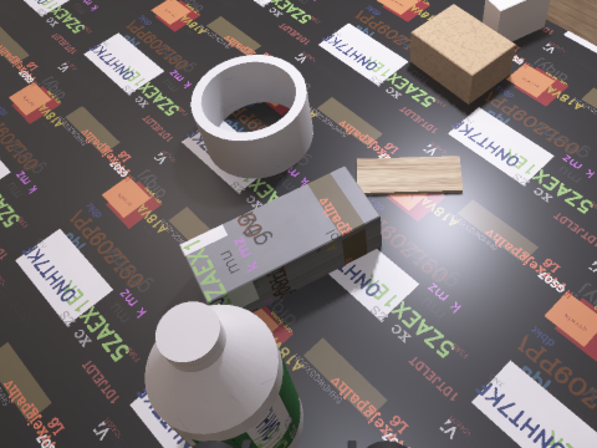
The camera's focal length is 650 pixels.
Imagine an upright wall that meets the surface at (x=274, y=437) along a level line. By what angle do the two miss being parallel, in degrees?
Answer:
around 0 degrees
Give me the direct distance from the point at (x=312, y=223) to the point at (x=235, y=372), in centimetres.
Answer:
around 16 centimetres
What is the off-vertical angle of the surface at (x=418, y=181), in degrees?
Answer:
around 90 degrees
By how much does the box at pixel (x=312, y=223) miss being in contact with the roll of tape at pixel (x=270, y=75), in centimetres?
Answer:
around 5 centimetres
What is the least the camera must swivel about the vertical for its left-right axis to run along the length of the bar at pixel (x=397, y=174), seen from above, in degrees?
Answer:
around 3 degrees
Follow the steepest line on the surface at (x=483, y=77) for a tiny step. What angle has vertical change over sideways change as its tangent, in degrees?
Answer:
around 90 degrees
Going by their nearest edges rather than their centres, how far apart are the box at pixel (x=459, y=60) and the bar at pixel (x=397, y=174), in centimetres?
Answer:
around 6 centimetres
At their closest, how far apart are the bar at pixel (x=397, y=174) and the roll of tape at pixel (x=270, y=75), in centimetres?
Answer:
around 4 centimetres
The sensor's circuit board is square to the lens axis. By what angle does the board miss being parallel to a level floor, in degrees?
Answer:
around 34 degrees
